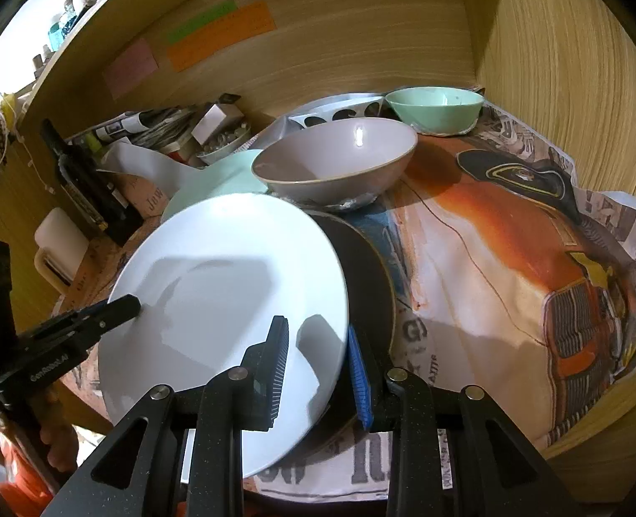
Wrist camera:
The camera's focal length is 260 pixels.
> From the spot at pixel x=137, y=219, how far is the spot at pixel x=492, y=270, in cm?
Approximately 49.4 centimetres.
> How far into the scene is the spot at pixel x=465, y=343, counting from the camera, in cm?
Approximately 12.2 centimetres.
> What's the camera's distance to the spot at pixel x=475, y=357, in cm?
Approximately 11.6 centimetres.
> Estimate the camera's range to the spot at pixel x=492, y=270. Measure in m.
Approximately 0.144 metres.
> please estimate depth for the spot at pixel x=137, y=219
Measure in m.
Approximately 0.369 metres.
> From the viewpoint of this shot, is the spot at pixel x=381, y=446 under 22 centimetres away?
Yes.
